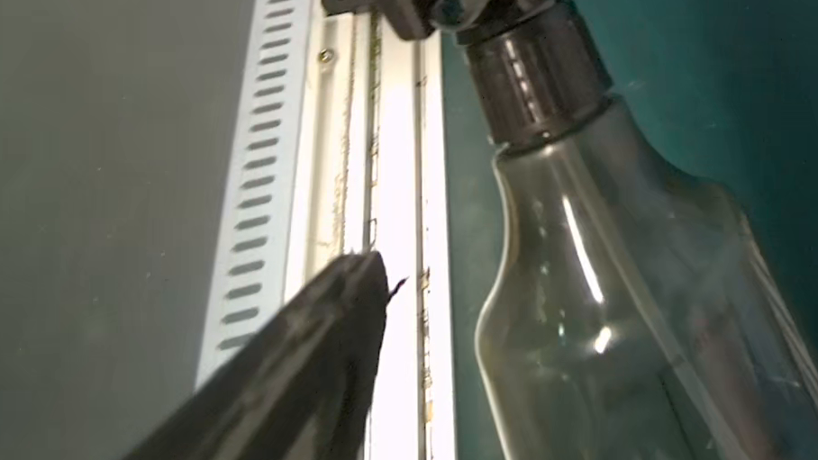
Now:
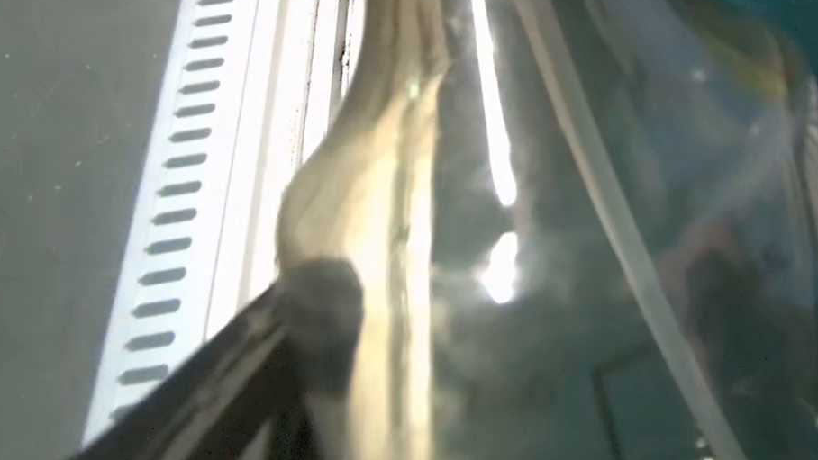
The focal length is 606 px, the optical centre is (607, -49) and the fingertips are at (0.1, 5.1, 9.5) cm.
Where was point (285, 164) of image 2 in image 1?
[331, 239]
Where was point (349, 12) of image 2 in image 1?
[374, 110]
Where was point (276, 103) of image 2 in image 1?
[321, 190]
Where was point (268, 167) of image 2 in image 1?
[317, 241]
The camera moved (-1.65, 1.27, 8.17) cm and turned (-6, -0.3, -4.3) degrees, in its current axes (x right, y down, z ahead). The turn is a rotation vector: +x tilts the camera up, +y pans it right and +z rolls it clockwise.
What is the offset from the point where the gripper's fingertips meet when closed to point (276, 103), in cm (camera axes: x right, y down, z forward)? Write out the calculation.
Match in image 1: (321, 190)
Lens distortion: small
With the camera's turn undone = (321, 190) rotated by (6, 0.3, 4.3) degrees = (320, 98)
Parallax in x = 320 − 276 = 44 px
Pixels from centre = 320 − 607 = -287 px
Depth = (focal length × move right − pixels from centre × move ahead) ÷ parallax = (606 × (-1.65) − (-287) × 8.17) ÷ 44 = (-999.9 − (-2344.79)) ÷ 44 = 1344.89 ÷ 44 = 30.6 cm
Right of the camera ≈ -16.8 cm
Down from the camera ≈ 7.2 cm
From the fingertips = (right, down, depth) − fingertips = (-16.8, 7.2, 30.6) − (0.1, 5.1, 9.5) = (-16.9, 2.1, 21.1) cm
Between the fingers? no
